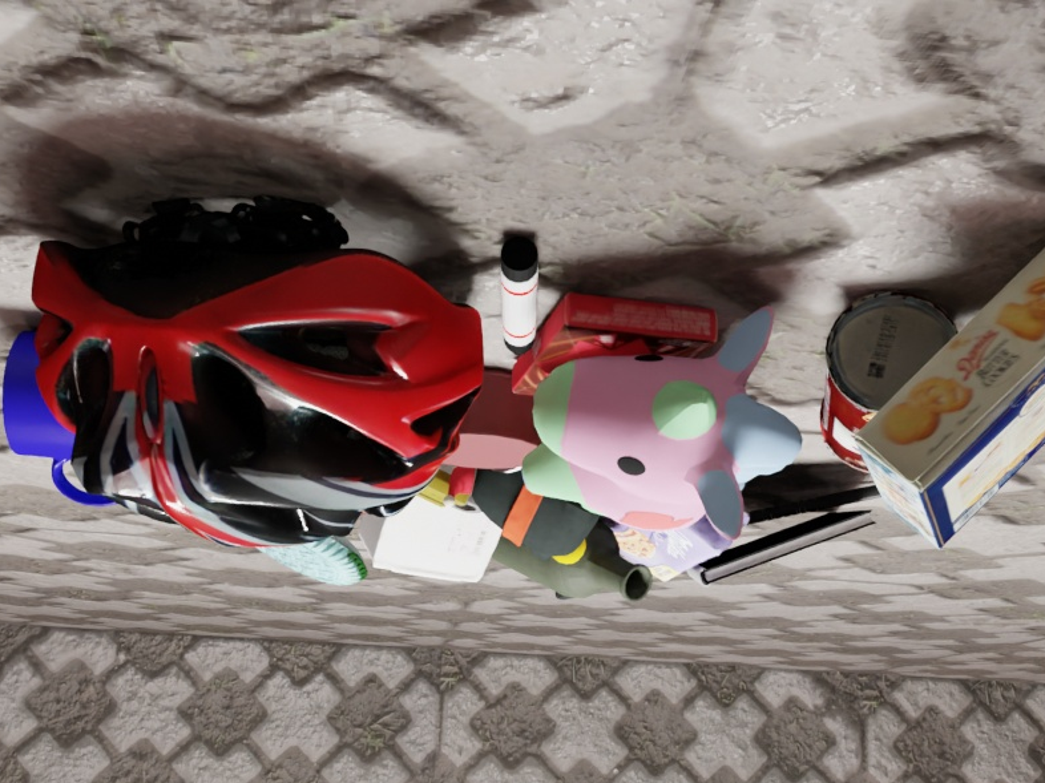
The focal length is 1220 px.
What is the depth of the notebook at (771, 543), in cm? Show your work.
Endpoints: (692, 575), (870, 511)
Physical size ≈ 16.7 cm
Size in the image = √((870 − 692)² + (575 − 511)²) = 189 px
Distance from the camera = focal length × physical size / size in the image = 1220 × 16.7 / 189 = 107.8 cm
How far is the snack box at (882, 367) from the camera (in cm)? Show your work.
Endpoints: (926, 299), (830, 448)
Physical size ≈ 10.0 cm
Size in the image = √((926 − 830)² + (448 − 299)²) = 177 px
Distance from the camera = focal length × physical size / size in the image = 1220 × 10.0 / 177 = 68.9 cm
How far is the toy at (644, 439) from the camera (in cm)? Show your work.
Endpoints: (534, 430), (799, 432)
Physical size ≈ 15.2 cm
Size in the image = √((799 − 534)² + (432 − 430)²) = 265 px
Distance from the camera = focal length × physical size / size in the image = 1220 × 15.2 / 265 = 70.0 cm
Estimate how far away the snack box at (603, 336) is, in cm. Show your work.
Endpoints: (514, 364), (717, 316)
Physical size ≈ 12.5 cm
Size in the image = √((717 − 514)² + (364 − 316)²) = 209 px
Distance from the camera = focal length × physical size / size in the image = 1220 × 12.5 / 209 = 73.0 cm
